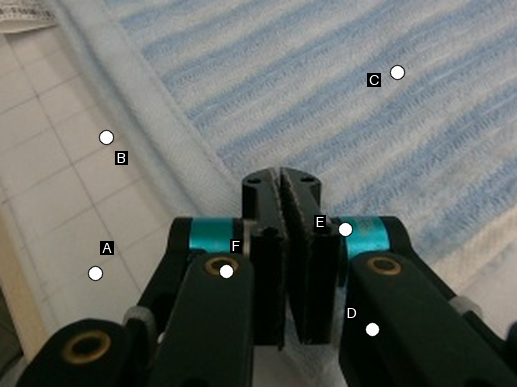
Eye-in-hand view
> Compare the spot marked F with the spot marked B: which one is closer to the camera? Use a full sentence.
When the spot marked F and the spot marked B are compared by distance to the camera, the closer is the spot marked F.
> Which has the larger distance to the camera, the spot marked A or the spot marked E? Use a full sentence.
Of the spot marked A and the spot marked E, the one farther from the camera is the spot marked A.
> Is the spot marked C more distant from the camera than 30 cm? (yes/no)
no
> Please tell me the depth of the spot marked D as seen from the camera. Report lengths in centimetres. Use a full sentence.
From the viewpoint of this photo, the spot marked D is 6.2 cm away.
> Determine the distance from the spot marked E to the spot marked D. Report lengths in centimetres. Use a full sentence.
The distance of the spot marked E from the spot marked D is about 2.4 cm.
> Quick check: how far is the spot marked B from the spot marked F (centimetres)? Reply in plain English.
Straight-line distance, the spot marked B to the spot marked F: 9.1 cm.
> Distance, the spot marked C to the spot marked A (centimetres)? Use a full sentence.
The 3D distance between the spot marked C and the spot marked A comes to 12.4 cm.
